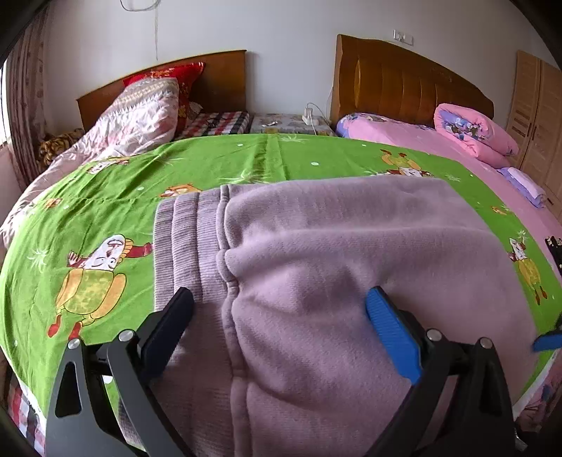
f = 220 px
Input: Determine whether the spot at pixel (135, 244) is located at a distance greater than 40 cm from the camera.
Output: No
Input: Determine whether the spot at pixel (404, 385) is located at a distance greater than 5 cm from the camera.
Output: Yes
Input: Determine whether the spot at pixel (310, 73) is located at a distance greater than 50 cm from the camera.
Output: Yes
Input: Determine whether the spot at pixel (403, 73) is located at a distance greater than 200 cm from the camera.
Output: No
Input: Determine whether the spot at pixel (227, 83) is located at a distance greater than 60 cm from the camera.
Output: Yes
Input: Determine whether the spot at pixel (321, 275) is located at a distance greater than 7 cm from the camera.
Output: Yes
